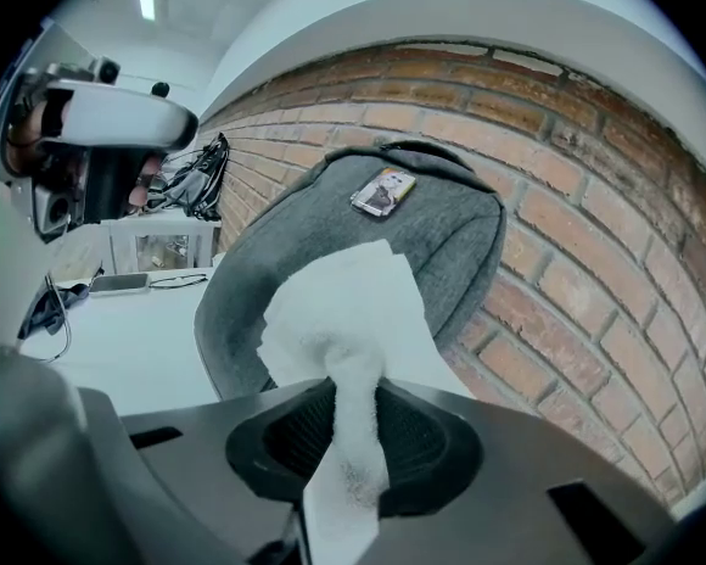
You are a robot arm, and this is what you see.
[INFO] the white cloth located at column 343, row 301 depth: 12 centimeters
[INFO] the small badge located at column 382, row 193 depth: 17 centimeters
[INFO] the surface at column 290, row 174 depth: 43 centimeters
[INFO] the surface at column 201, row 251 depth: 79 centimeters
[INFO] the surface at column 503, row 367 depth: 19 centimeters
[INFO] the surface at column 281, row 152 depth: 45 centimeters
